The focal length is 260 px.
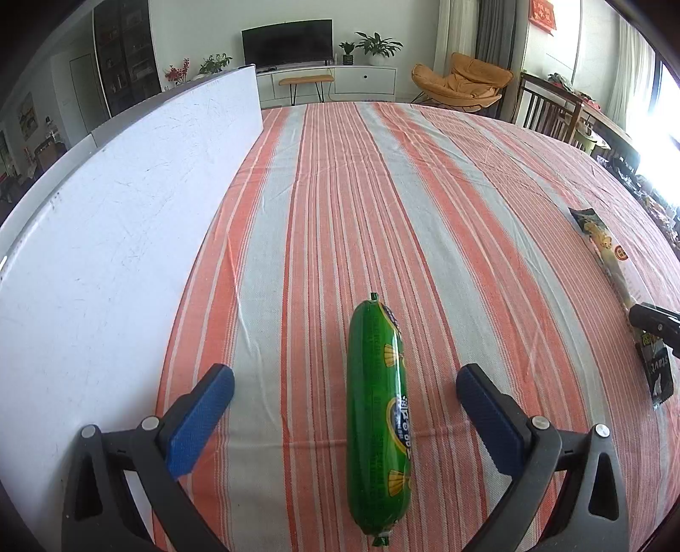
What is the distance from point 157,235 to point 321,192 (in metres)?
0.126

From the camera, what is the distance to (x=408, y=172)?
215 millimetres

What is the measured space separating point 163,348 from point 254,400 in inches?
2.34

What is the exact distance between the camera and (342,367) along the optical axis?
0.113 meters

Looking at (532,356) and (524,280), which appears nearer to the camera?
(532,356)

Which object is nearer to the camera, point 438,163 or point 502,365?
point 502,365

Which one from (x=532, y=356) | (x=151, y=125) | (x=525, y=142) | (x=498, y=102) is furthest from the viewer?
(x=498, y=102)

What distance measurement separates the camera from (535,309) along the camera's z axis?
12.9 cm

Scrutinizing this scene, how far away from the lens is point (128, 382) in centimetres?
8.0

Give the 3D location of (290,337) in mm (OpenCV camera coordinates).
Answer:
(-25, 22, 122)

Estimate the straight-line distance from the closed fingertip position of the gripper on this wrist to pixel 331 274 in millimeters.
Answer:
47

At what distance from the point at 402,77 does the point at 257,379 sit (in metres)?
2.815

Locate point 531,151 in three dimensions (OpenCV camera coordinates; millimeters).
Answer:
(311, -233, 302)

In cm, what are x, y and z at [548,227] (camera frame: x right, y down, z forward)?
(18.7, -5.9, 17.9)

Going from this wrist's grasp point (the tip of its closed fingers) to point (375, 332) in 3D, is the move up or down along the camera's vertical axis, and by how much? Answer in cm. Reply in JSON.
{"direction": "up", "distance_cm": 1.9}

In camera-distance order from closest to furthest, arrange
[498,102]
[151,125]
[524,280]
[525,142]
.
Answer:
[151,125] < [524,280] < [525,142] < [498,102]

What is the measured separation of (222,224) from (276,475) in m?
0.165

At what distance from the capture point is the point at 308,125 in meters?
0.295

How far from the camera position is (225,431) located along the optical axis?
9.4cm

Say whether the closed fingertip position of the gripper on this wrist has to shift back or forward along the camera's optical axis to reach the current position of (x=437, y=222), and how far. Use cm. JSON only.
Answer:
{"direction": "forward", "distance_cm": 4.1}

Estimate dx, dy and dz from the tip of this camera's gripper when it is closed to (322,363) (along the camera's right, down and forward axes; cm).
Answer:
(-0.9, -0.2, -1.6)

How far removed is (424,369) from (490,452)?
0.167 feet

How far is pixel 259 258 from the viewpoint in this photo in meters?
0.153

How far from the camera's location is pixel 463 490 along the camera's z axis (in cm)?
7.8

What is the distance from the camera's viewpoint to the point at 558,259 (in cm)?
15.5

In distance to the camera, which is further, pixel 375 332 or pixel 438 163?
pixel 438 163

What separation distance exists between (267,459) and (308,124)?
36.6 centimetres
